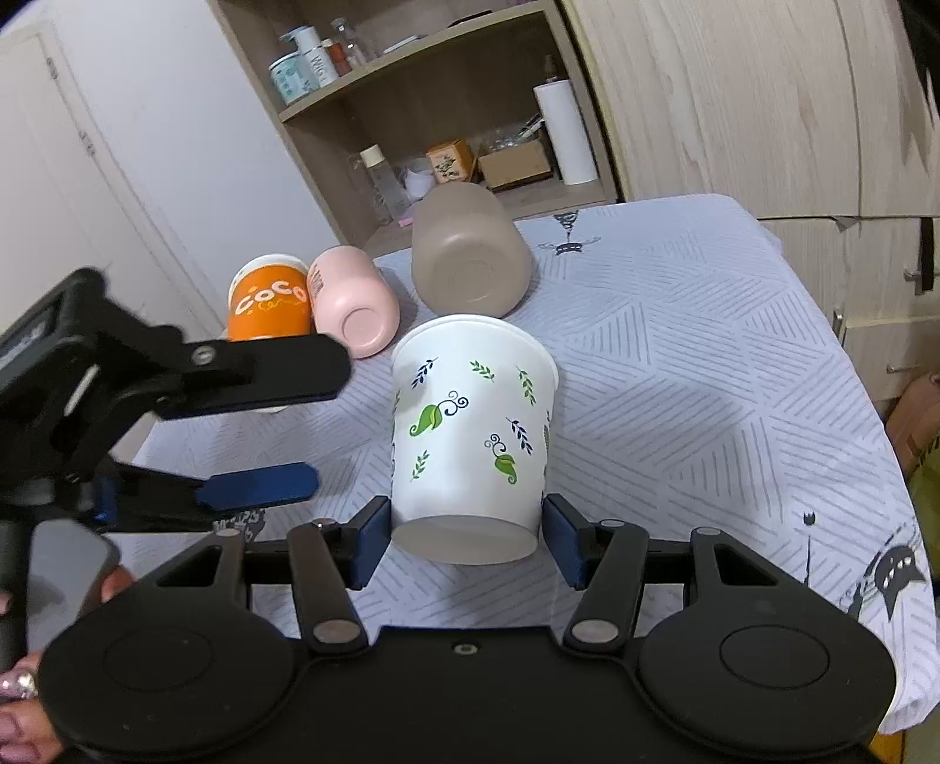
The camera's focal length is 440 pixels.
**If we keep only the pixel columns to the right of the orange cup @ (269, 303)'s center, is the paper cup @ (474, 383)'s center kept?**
yes

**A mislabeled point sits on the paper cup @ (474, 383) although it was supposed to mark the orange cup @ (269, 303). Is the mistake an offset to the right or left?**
right

